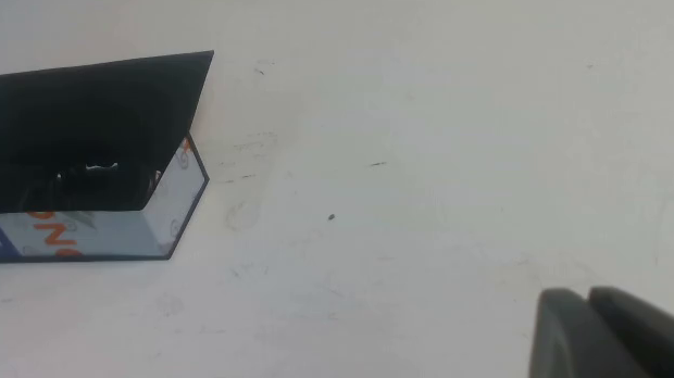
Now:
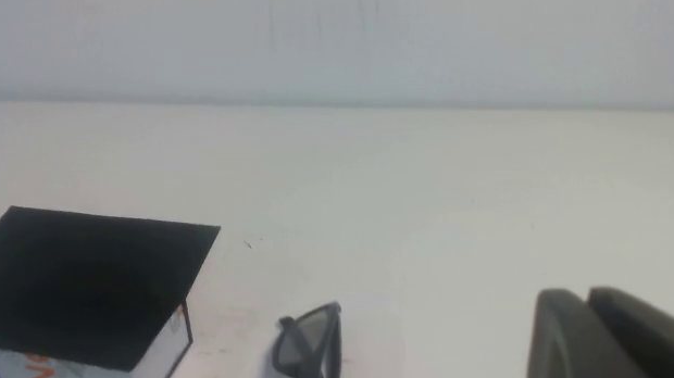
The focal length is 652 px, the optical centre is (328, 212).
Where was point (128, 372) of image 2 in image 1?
[139, 210]
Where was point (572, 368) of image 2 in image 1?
on the gripper
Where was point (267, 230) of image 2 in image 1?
[273, 51]
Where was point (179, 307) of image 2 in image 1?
[184, 143]
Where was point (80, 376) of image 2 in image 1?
[92, 225]
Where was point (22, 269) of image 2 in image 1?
[11, 133]
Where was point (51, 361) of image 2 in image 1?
[58, 214]
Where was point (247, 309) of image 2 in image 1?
[263, 133]
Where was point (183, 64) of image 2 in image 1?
out of view
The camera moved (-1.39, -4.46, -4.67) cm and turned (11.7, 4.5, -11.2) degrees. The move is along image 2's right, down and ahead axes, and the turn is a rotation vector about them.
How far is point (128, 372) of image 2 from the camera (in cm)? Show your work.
In image 1: (139, 210)
Lens distortion: small
With the camera's turn undone = (139, 210) rotated by (-11.7, -4.5, 11.2) degrees = (70, 302)
Parallax in y = 302 − 372 = -70 px
Pixels from centre = 302 − 212 = 90 px
Depth = (focal length × move down − pixels from centre × move ahead) ÷ parallax = (652 × (-4.46) − 90 × (-4.67)) ÷ (-70) = (-2907.92 − (-420.3)) ÷ (-70) = -2487.62 ÷ (-70) = 35.5 cm
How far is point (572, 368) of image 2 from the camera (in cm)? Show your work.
In image 1: it moves with the camera, so can't triangulate
Depth ≈ 10.0 cm
